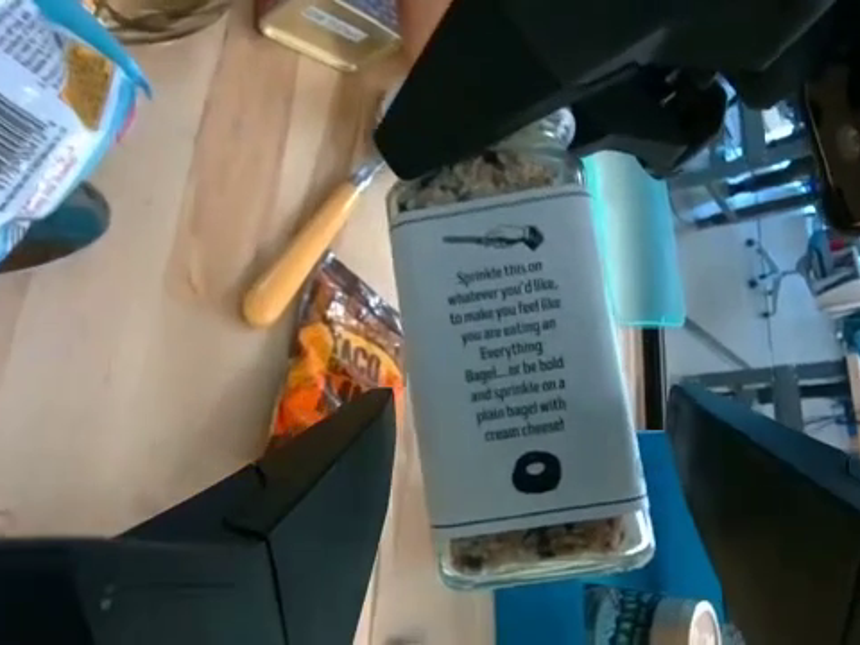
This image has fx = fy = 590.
Would a stick that only spans the distance from the camera to the taco mix packet seen at (346, 341) be long enough to touch the jar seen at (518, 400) from the camera?
Yes.

In pixel coordinates, is x of the taco mix packet seen at (346, 341) minus x of the jar positive or negative?
Negative.

A time-of-flight sensor at the camera times light round trips. Which gives the shorter round trip: the taco mix packet seen at (346, 341) or the jar?
The jar.

